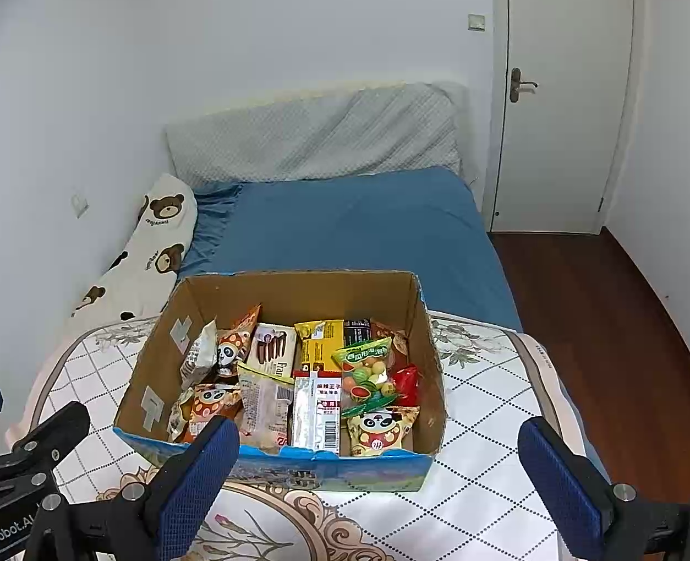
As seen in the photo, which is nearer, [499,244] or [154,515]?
[154,515]

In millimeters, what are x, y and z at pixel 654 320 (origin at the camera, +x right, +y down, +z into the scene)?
(1656, 155, 1256)

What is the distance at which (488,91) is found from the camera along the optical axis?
1.384 m

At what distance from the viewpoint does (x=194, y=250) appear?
1.330 metres

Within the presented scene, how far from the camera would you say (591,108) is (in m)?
1.317

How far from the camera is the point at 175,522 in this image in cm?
6.0

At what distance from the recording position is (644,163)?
1.264 metres

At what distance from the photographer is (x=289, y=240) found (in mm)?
1282

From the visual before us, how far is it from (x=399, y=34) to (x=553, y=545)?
1.750m

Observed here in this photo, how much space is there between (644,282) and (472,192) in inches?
47.35

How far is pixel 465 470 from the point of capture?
32.2 centimetres

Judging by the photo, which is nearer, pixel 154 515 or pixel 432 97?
pixel 154 515

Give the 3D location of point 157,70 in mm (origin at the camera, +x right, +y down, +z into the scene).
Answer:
(-989, -1113, 1313)

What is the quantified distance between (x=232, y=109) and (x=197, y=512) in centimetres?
175.4

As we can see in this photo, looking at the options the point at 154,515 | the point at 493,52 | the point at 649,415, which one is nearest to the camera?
the point at 154,515

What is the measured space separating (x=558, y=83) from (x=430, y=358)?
1.751 m

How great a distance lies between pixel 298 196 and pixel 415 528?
4.670 feet

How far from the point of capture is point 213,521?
0.983 feet

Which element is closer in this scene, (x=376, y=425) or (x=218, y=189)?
(x=376, y=425)

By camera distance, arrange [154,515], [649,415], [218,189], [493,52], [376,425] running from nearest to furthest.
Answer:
1. [154,515]
2. [376,425]
3. [649,415]
4. [493,52]
5. [218,189]

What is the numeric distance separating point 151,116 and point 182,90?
20.8cm

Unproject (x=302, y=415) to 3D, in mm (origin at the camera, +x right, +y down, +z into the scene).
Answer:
(-50, 151, 362)

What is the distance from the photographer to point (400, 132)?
4.953ft
